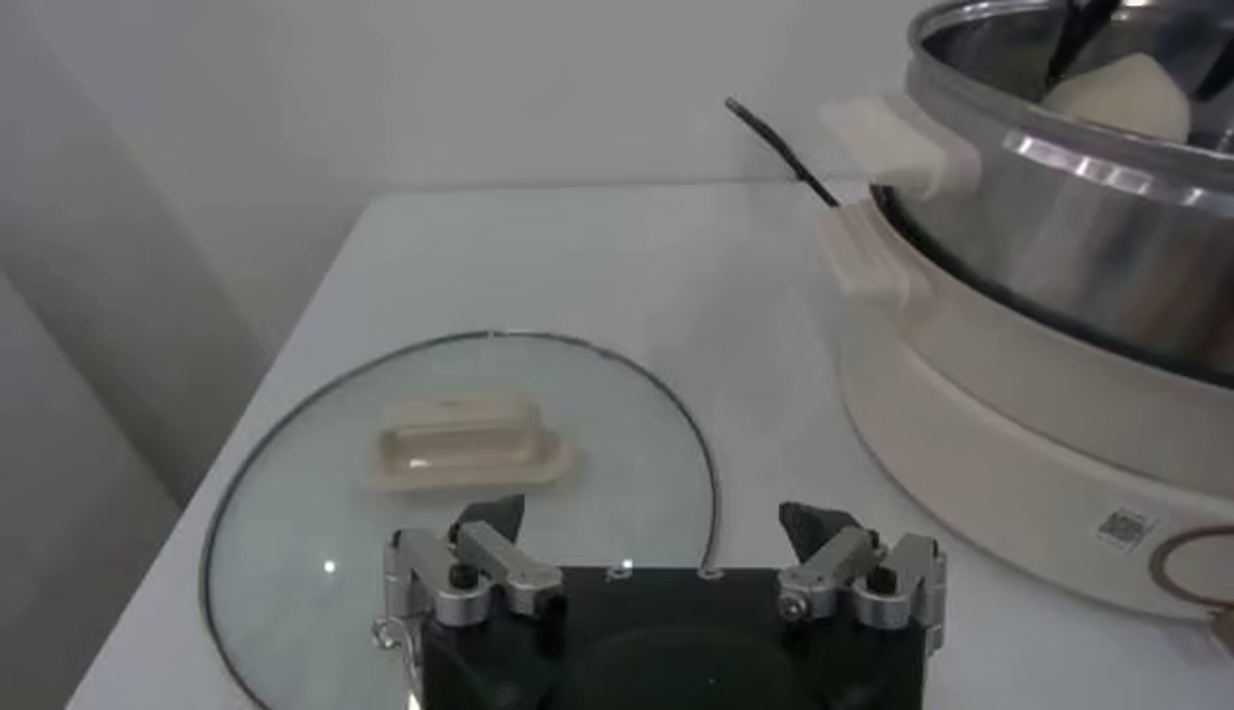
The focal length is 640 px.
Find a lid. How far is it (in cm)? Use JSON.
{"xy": [301, 529], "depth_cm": 33.7}
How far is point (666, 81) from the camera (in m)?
0.59
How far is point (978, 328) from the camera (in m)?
0.27
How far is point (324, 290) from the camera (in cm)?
52.0
